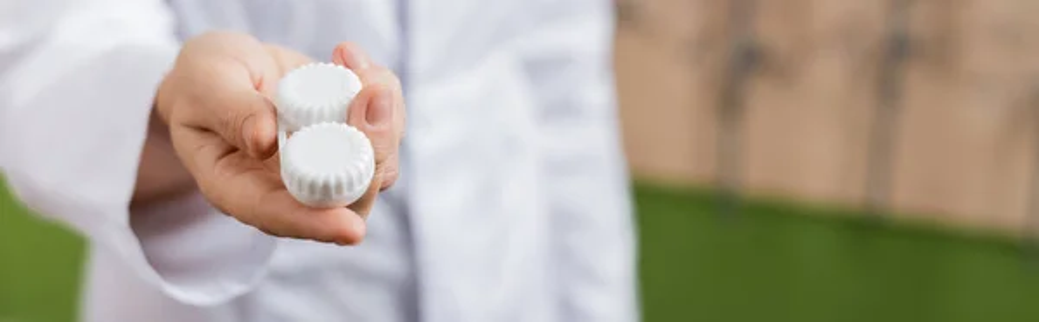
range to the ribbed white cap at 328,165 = 26 inches
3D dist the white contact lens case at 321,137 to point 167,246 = 7 inches
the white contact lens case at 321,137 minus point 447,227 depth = -11 inches
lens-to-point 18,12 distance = 32 inches
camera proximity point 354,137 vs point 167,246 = point 354,137
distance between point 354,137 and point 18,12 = 8 inches
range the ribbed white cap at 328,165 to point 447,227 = 11 inches
